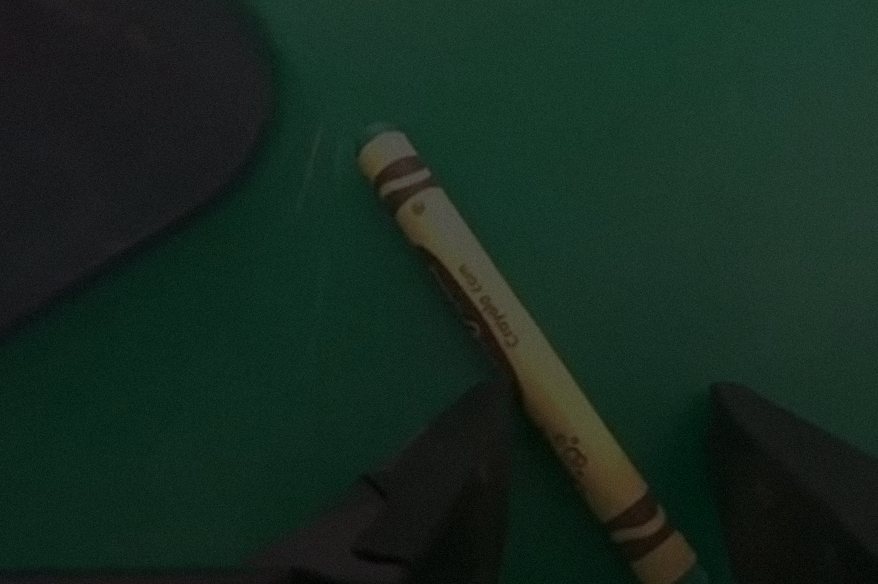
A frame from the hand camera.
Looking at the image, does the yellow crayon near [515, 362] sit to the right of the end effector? no
